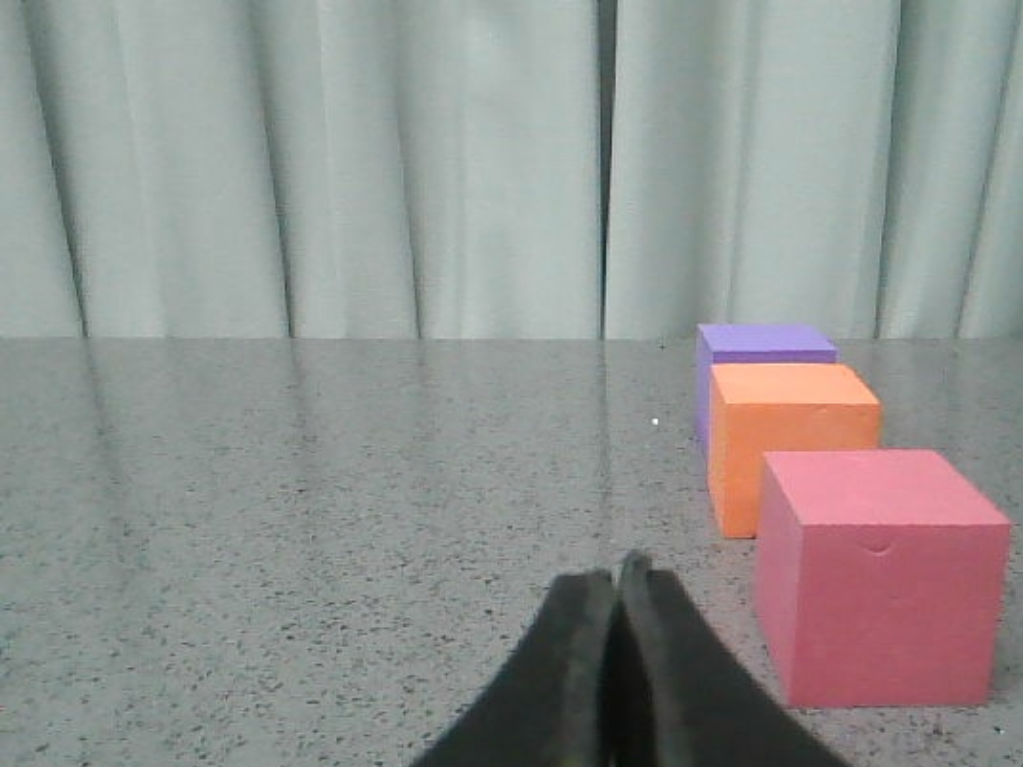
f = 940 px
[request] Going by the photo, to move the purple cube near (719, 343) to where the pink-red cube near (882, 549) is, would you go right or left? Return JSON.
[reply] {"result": "right"}
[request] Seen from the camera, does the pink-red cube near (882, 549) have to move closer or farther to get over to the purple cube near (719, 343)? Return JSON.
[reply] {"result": "farther"}
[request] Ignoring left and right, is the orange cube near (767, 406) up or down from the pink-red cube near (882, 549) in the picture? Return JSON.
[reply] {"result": "up"}
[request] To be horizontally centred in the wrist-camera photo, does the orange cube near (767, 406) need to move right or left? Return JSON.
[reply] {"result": "left"}
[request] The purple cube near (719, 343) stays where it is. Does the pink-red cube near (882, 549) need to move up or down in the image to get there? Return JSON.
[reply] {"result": "up"}
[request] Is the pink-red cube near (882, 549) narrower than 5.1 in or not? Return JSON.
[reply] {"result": true}
